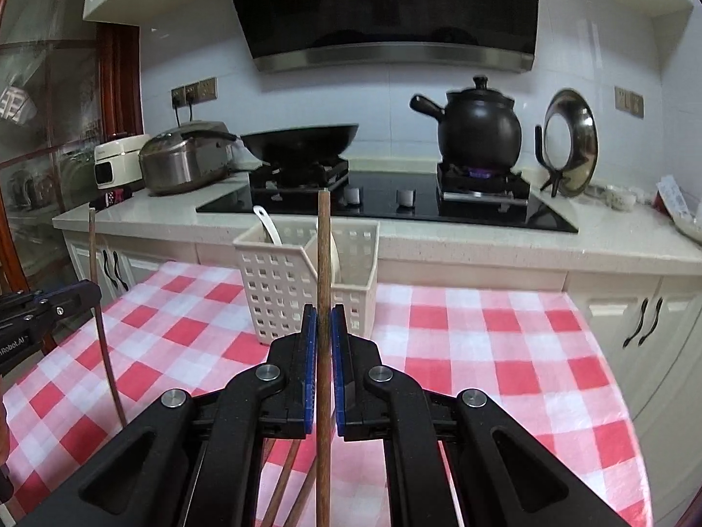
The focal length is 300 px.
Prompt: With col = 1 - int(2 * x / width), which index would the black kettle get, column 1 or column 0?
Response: Column 0

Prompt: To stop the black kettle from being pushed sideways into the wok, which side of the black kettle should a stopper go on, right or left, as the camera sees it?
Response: Left

